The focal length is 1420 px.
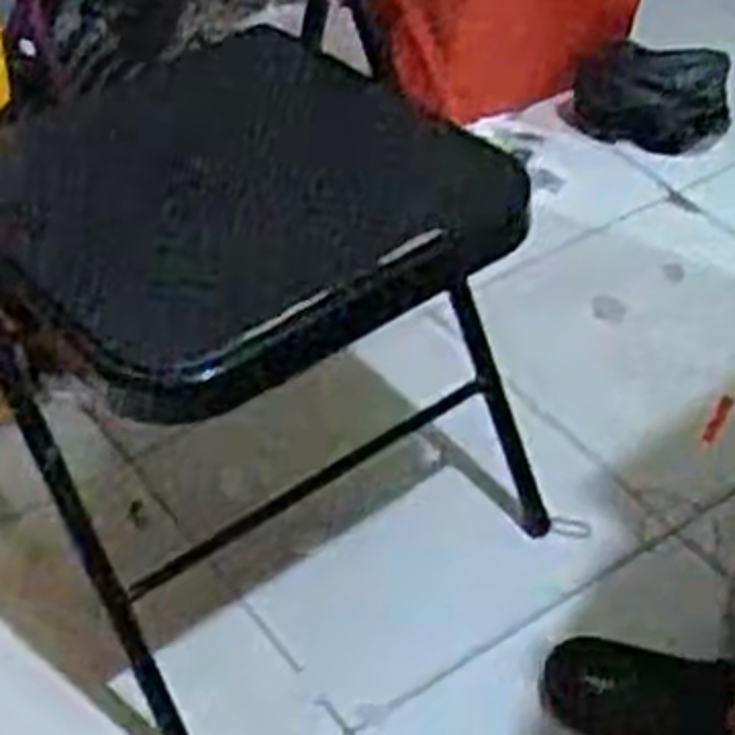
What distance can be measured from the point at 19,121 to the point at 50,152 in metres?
0.04

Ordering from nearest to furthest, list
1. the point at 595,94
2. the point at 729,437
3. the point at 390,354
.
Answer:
the point at 729,437 → the point at 390,354 → the point at 595,94

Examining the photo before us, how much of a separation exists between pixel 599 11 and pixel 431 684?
0.94 metres

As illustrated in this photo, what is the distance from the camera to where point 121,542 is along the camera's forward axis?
146.6 cm

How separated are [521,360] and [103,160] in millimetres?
582

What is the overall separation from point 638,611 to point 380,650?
0.25 metres

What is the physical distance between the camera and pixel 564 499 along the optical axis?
1.49 m

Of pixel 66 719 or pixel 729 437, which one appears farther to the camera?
pixel 729 437

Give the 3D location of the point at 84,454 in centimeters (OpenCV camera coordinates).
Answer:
(-29.4, 9.0, 146.9)

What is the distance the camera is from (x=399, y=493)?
1.46 metres

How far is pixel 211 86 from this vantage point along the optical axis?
1.27 metres

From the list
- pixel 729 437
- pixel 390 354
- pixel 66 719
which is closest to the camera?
pixel 66 719

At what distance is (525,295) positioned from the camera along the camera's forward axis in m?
1.69

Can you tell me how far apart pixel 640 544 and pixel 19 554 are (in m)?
0.64

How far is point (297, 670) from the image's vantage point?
134.5 centimetres

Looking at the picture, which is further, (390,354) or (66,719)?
(390,354)

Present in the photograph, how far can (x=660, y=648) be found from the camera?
130.3 cm

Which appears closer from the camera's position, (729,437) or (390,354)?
(729,437)

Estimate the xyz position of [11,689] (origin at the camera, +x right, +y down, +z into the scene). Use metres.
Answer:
(-0.331, 0.299, 1.311)

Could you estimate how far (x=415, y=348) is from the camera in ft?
5.60

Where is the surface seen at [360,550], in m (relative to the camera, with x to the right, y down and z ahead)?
(-0.007, 0.185, 1.431)

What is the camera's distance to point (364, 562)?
142.3 centimetres

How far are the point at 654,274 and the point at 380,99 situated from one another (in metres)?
0.58
